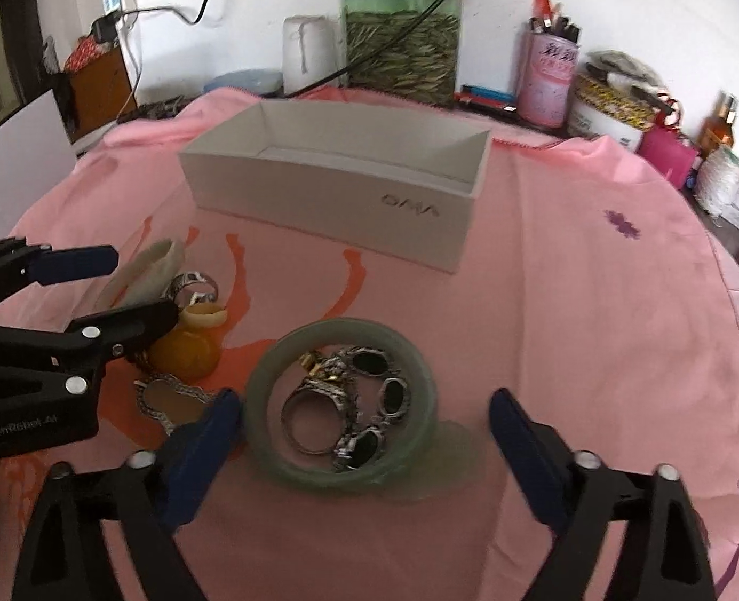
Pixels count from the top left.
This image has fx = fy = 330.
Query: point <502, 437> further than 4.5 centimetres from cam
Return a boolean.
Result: True
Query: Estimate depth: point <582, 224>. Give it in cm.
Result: It's roughly 19.1 centimetres from the lens.
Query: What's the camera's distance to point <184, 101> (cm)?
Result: Roughly 41.7 centimetres from the viewpoint.
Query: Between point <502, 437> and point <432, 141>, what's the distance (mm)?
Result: 180 millimetres
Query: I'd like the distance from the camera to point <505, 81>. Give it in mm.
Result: Roughly 335 millimetres from the viewpoint.
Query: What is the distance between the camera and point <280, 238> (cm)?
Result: It's 18.0 centimetres away.
